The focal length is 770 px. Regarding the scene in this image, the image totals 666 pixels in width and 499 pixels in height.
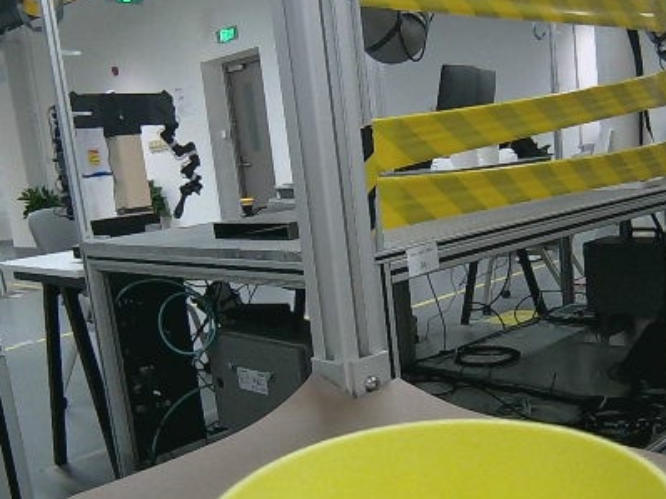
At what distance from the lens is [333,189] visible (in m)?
0.44

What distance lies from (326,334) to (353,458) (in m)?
0.31

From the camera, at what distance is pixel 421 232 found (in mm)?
1459

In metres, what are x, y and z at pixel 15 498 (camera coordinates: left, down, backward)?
(0.376, 0.296, -0.939)

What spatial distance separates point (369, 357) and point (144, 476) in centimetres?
13.9

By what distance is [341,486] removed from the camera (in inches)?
6.06

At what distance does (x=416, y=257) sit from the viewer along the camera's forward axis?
1.39m

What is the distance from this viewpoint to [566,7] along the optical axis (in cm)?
177.6

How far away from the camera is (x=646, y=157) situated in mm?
2046

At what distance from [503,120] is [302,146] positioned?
1.26 m

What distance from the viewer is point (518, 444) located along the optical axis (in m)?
0.15

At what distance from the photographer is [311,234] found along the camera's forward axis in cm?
45.0

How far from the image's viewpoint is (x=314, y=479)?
151mm

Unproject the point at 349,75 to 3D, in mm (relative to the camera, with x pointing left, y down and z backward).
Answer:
(-10, -97, -440)

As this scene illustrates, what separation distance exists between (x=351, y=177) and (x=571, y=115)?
1500 millimetres

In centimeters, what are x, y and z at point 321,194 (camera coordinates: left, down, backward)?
(0.6, -3.1, -43.8)
